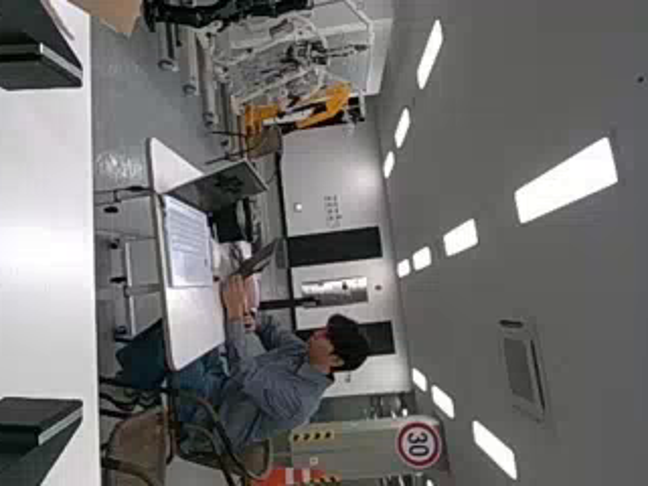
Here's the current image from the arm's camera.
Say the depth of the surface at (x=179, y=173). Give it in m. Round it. 1.3
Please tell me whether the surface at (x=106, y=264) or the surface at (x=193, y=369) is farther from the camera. surface at (x=106, y=264)
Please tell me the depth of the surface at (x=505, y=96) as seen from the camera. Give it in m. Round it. 3.6
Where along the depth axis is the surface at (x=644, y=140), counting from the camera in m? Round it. 2.3
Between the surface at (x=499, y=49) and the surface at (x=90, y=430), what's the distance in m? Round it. 4.0
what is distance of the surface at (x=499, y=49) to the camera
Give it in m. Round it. 3.6
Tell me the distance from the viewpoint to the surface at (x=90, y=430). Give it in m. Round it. 0.5
